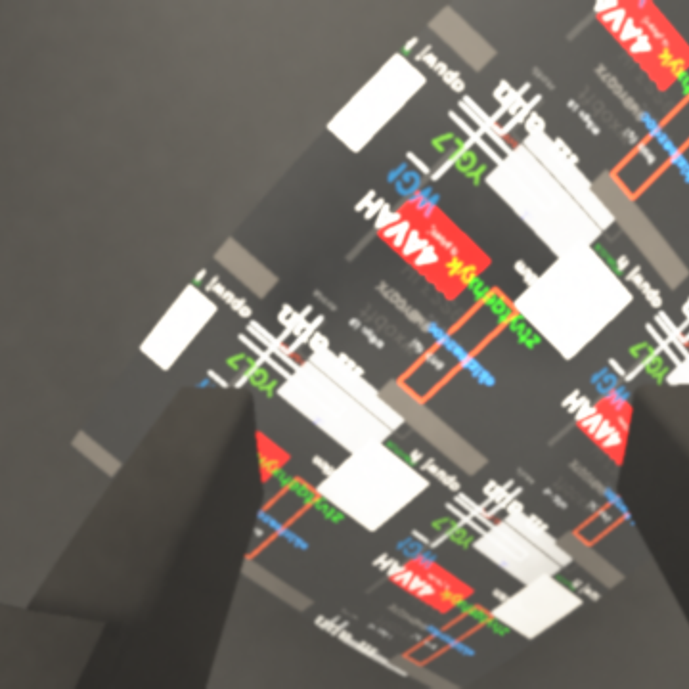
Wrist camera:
the book approach depth from fingertips - 3.8 cm
point (x=592, y=311) forward distance from tips along the gripper's axis - 3.9 cm
Euclidean distance to point (x=443, y=609) from fingertips - 9.0 cm
gripper lateral delta to the book - Right 2.3 cm
